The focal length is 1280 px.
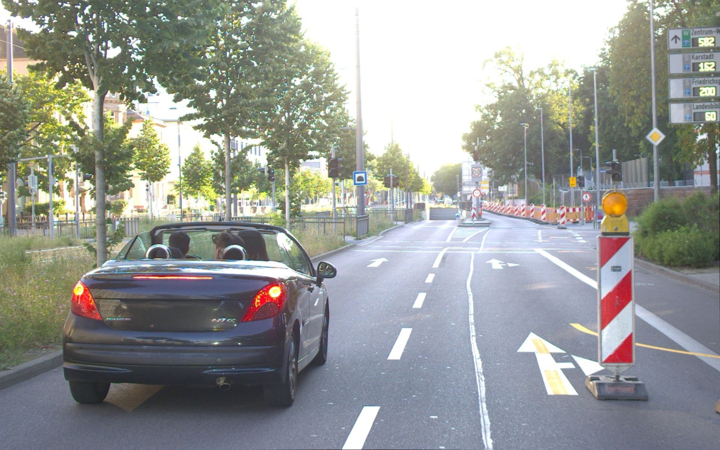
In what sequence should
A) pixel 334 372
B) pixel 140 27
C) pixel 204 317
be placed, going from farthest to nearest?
pixel 140 27 → pixel 334 372 → pixel 204 317

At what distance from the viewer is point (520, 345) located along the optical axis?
13.9 meters

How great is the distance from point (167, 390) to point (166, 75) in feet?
31.8

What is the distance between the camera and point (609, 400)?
32.9 feet

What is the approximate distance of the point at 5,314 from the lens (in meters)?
12.6

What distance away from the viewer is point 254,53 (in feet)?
92.2

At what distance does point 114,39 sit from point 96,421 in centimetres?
964

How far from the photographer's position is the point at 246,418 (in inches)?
359

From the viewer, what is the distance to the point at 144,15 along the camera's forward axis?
772 inches

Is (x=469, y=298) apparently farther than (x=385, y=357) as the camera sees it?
Yes

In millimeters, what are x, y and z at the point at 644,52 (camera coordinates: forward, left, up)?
(40356, -9013, 5235)

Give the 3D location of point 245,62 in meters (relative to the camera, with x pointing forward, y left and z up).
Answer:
(27.85, 2.43, 3.41)

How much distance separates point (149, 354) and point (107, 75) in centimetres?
1016

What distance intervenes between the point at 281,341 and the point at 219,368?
0.51 m

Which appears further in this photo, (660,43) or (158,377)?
(660,43)

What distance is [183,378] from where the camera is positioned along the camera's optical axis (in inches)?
344

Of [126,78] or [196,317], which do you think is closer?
[196,317]

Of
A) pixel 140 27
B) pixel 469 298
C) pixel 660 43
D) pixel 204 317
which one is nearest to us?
pixel 204 317

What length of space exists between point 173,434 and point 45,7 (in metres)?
11.7

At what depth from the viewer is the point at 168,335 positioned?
8.85 meters

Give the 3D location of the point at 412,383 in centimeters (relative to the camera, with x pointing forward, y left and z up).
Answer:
(1094, -47, -138)

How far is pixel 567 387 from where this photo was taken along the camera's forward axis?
1079cm

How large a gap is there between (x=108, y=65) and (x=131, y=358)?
1046cm
